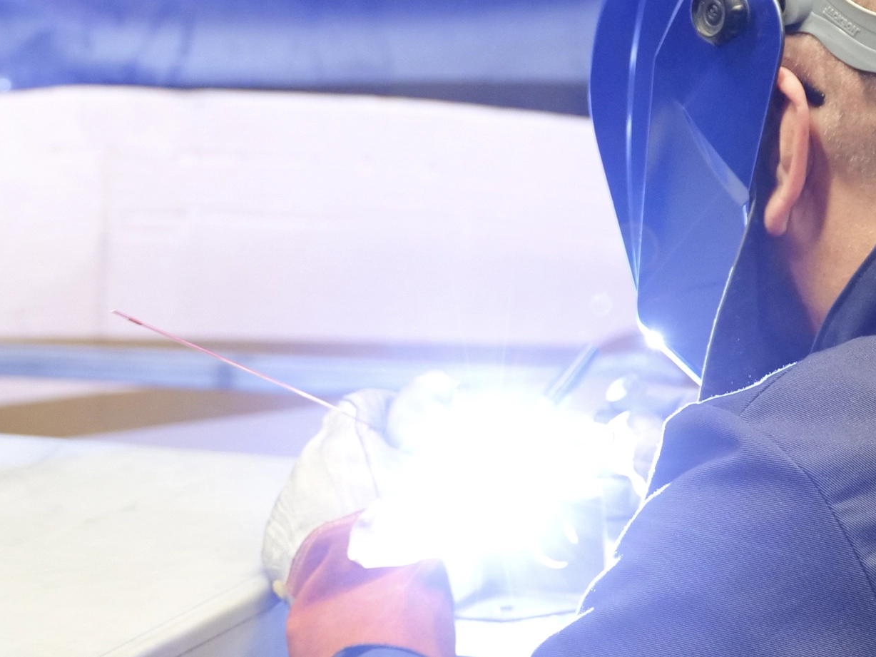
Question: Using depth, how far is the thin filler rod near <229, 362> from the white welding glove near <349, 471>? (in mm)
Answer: 92 millimetres

